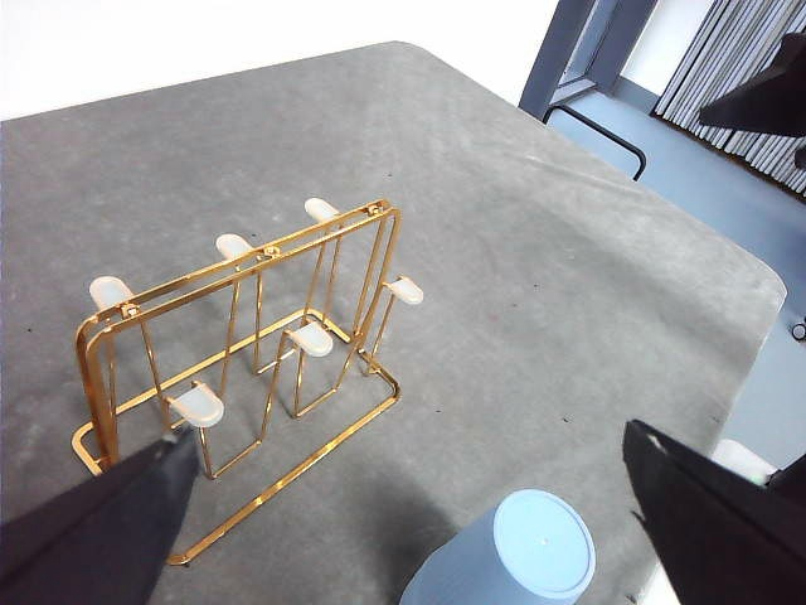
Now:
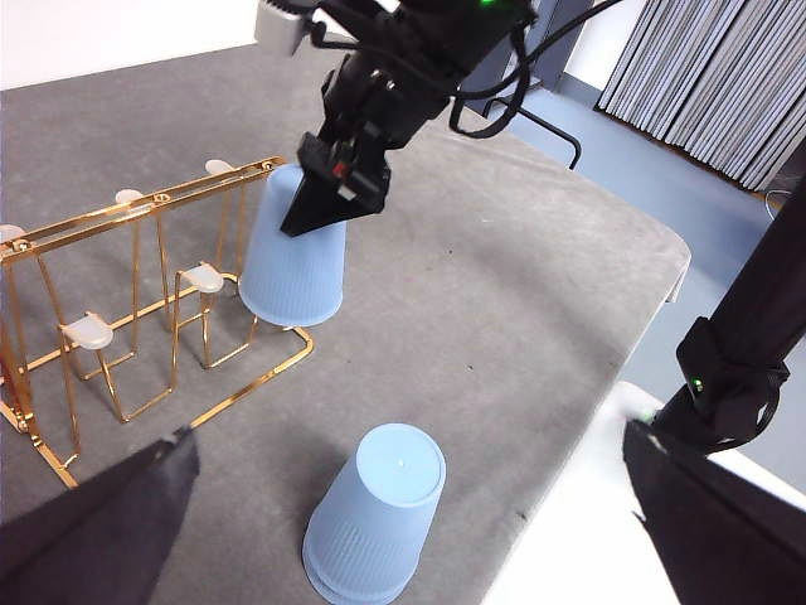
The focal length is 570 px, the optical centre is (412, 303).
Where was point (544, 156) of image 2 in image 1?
[626, 178]
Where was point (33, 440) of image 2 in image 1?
hidden
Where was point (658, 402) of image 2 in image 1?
[765, 464]
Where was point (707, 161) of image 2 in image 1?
[769, 173]
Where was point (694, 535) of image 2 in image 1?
on the gripper
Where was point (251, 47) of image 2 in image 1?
[323, 57]
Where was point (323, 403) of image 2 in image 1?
[413, 460]
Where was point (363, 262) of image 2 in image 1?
[446, 297]
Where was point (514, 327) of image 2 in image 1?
[608, 373]
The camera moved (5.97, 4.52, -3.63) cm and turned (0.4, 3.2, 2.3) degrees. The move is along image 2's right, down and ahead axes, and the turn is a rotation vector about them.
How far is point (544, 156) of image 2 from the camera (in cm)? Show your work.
Match in image 1: (626, 178)
Lens distortion: small
Without the rotation = (626, 178) rotated by (-0.4, -3.2, -2.3) degrees = (585, 177)
Shift in x = 585 − 544 = 41 px
Pixels from centre = 585 − 412 = 173 px
Depth = (focal length × move right − pixels from centre × move ahead) / shift = (570 × 5.97 − 173 × (-3.63)) / 41 = (3402.9 − (-627.99)) / 41 = 4030.89 / 41 = 98.3 cm
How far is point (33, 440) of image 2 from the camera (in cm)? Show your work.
Match in image 1: hidden, so can't triangulate
Estimated depth ≈ 41.7 cm
